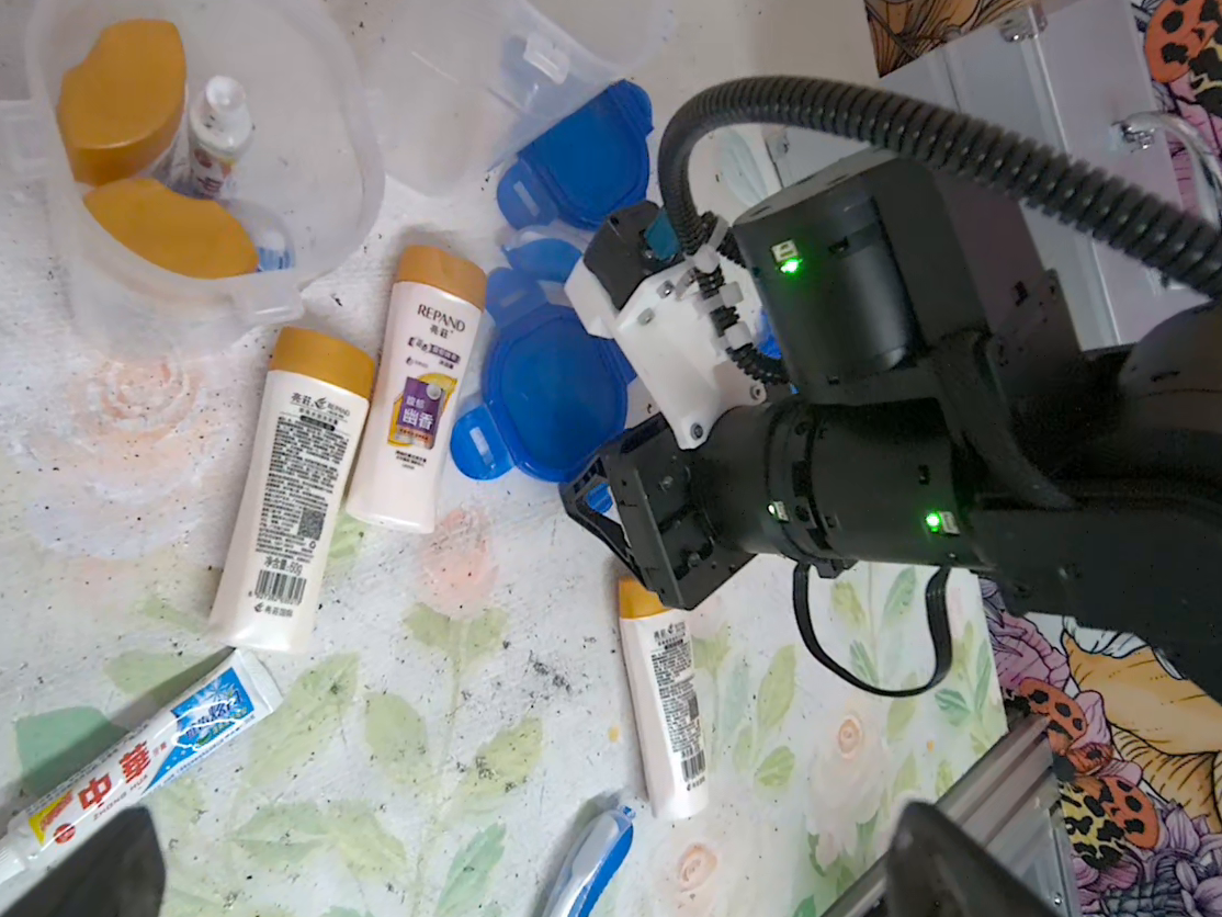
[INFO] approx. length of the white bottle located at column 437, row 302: 120 millimeters.
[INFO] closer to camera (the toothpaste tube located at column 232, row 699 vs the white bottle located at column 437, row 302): The toothpaste tube.
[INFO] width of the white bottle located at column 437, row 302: 35 millimeters.
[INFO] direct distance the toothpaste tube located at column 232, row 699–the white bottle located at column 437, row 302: 175 millimeters.
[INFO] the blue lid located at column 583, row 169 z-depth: 406 millimeters.
